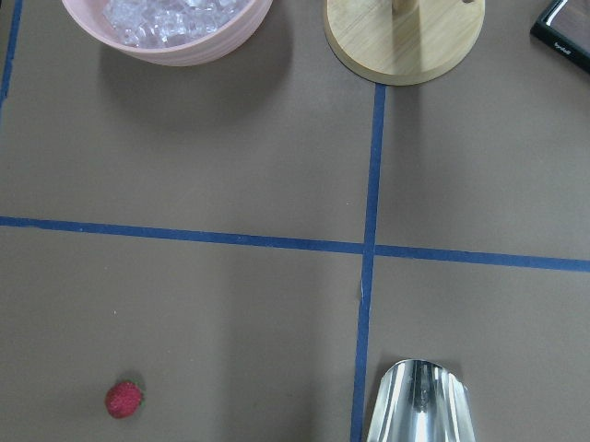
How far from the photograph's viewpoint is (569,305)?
1.205 ft

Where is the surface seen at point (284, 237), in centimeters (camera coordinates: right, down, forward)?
(-1.1, 1.7, 40.5)

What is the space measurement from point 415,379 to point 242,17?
0.336m

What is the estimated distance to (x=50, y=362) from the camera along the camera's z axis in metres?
0.421

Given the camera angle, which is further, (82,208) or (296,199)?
(82,208)

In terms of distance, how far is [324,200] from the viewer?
403 mm

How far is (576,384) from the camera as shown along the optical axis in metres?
0.360

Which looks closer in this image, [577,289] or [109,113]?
[577,289]

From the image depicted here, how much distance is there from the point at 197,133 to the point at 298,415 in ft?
0.935

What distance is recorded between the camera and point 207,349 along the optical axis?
0.403m

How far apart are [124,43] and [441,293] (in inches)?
14.48

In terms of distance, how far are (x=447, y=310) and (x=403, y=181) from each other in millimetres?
123

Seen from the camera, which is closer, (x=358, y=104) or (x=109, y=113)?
(x=358, y=104)

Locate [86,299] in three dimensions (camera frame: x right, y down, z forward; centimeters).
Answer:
(-20.9, 8.0, 42.3)

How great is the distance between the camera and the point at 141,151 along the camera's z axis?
1.416 feet

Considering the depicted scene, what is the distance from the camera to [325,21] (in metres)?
0.411

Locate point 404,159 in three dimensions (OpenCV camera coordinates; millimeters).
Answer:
(101, -56, 398)

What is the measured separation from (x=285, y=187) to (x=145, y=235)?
0.483 ft

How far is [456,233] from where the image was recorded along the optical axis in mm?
385

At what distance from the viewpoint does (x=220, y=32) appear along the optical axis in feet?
1.116

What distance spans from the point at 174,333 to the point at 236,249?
10.0cm
